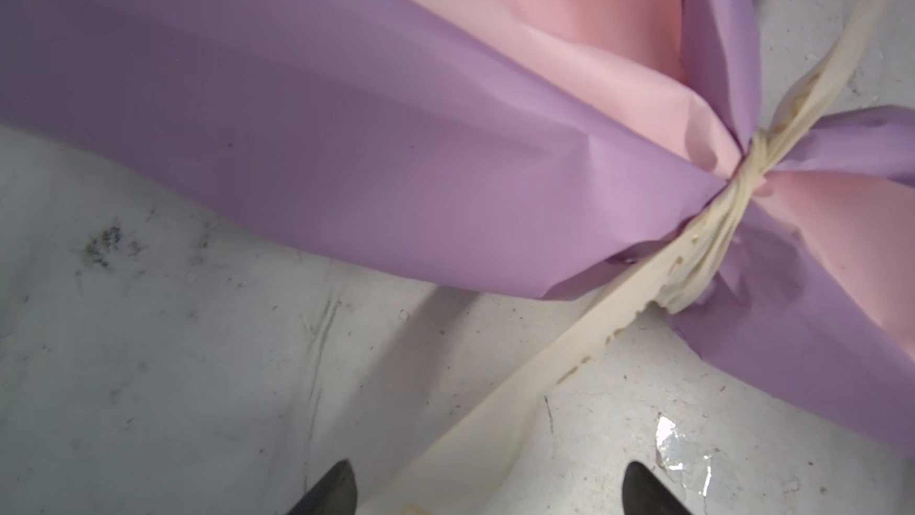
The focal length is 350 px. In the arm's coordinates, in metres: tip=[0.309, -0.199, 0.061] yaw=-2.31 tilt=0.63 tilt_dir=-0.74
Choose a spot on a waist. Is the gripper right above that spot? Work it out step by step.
Waist: at (752, 170)
Going straight down, the gripper lands at: (489, 444)
Error right in the picture ≈ 0.067 m
Error up in the picture ≈ 0.076 m
Picture right, in the arm's axes = (cos(yaw), sin(yaw)) = (cos(-2.31), sin(-2.31)) = (-0.674, -0.739)
Picture up, in the arm's axes = (-sin(yaw), cos(yaw)) = (0.739, -0.674)
Move = error right × picture right + error up × picture up = 0.067 × (-0.674, -0.739) + 0.076 × (0.739, -0.674) = (0.011, -0.101) m
Goal = tip + move = (0.309, -0.199) + (0.011, -0.101) = (0.320, -0.300) m
Length of the move = √(0.011² + (-0.101)²) = 0.102 m
Lined up (within 0.02 m)? 0.102 ≥ 0.02, so no
